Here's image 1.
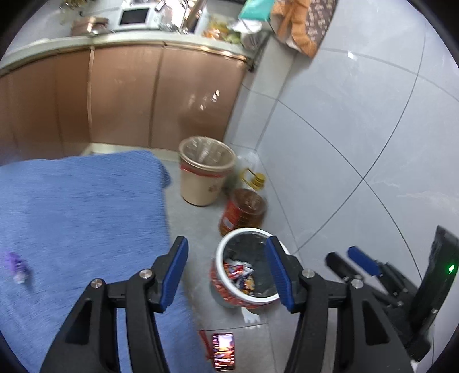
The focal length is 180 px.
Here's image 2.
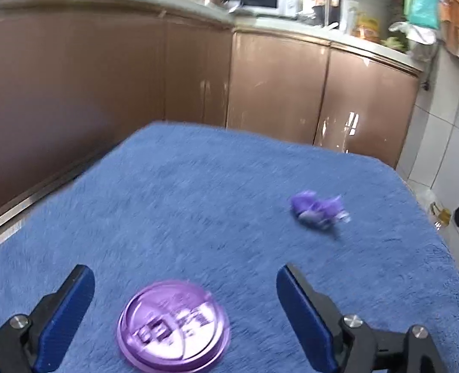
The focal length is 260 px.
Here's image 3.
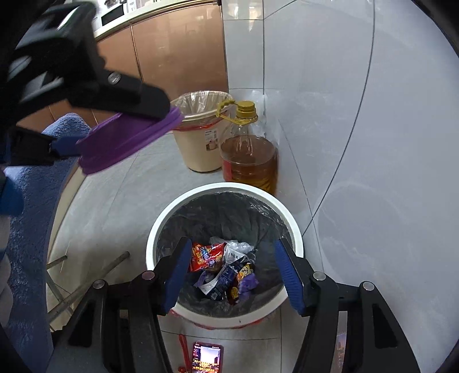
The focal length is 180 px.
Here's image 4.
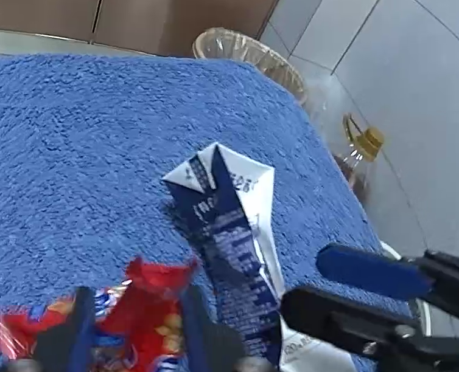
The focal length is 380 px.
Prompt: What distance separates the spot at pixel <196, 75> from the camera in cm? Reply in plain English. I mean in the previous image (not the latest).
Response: Maybe 72.1 centimetres.

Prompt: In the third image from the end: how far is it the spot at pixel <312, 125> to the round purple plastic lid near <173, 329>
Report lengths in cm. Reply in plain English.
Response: About 119.5 centimetres apart.

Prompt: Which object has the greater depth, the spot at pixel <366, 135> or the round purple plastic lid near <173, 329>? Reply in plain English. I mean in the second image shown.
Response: Farther: the spot at pixel <366, 135>

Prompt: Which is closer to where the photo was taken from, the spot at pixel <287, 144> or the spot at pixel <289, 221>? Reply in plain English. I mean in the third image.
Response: The closer one is the spot at pixel <289, 221>.

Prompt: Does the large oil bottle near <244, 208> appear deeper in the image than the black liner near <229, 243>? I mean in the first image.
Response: yes

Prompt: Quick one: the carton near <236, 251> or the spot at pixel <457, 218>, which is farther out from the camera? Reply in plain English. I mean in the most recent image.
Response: The spot at pixel <457, 218> is further.

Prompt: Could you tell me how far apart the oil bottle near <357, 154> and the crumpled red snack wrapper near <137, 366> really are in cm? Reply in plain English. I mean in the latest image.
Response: Roughly 65.7 centimetres in a straight line.

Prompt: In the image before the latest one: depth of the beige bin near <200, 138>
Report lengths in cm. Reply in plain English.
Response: Depth: 59.1 centimetres.

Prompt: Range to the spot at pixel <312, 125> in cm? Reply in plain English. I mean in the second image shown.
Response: The spot at pixel <312, 125> sits about 120.2 centimetres away.

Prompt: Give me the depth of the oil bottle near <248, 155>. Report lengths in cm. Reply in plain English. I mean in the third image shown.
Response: 44.6 centimetres or so.

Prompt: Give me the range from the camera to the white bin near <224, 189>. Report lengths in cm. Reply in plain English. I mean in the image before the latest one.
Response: 33.4 centimetres from the camera.

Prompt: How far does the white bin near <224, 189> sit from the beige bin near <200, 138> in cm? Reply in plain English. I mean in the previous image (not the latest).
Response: It's about 33.4 centimetres.

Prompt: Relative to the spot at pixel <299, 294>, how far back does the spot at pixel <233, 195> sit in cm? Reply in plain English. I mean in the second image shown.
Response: Depth difference is 26.9 centimetres.

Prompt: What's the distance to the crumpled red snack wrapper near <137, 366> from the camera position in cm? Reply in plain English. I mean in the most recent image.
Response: It's roughly 11.8 centimetres from the lens.

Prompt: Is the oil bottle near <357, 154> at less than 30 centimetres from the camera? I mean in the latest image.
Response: no

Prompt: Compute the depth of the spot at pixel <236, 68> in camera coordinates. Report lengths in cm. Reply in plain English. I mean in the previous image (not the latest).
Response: I'd say 55.3 centimetres.

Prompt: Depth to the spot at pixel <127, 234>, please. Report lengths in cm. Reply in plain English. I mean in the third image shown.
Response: 57.2 centimetres or so.

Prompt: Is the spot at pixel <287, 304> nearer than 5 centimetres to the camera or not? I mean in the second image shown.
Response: no

